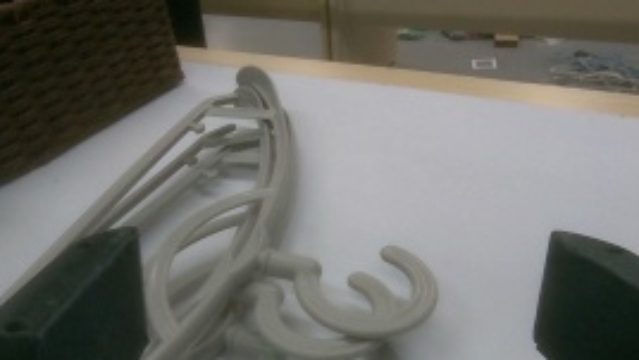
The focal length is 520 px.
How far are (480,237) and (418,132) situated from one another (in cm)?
13.4

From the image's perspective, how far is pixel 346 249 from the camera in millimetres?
302

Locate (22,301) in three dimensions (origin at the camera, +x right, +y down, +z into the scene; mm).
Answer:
(-43, 18, 72)

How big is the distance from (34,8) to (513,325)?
0.40 m

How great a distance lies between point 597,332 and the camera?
0.282ft

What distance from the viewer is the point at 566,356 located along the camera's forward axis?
94 millimetres

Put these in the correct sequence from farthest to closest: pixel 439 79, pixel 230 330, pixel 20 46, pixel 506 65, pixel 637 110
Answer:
pixel 506 65, pixel 439 79, pixel 637 110, pixel 20 46, pixel 230 330

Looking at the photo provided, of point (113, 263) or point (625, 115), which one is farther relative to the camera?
point (625, 115)

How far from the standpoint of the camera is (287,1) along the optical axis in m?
1.78

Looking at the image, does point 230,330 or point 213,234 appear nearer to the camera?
point 230,330

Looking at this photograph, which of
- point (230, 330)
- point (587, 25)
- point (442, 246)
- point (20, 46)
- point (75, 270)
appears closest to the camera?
point (75, 270)

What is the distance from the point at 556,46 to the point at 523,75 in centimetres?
31.7

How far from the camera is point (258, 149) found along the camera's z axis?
386 millimetres

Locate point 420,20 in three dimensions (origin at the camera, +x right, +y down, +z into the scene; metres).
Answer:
(0.297, -0.471, 1.594)

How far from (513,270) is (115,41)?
388mm

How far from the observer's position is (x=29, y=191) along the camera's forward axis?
1.265 feet

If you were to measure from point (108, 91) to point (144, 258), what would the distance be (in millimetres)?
225

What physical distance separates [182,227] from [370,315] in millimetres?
125

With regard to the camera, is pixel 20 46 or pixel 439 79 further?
pixel 439 79

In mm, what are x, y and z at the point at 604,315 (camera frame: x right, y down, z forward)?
(46, 22, 85)

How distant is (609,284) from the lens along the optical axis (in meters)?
0.08

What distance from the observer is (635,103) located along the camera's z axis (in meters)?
0.45

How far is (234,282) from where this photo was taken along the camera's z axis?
25.3cm
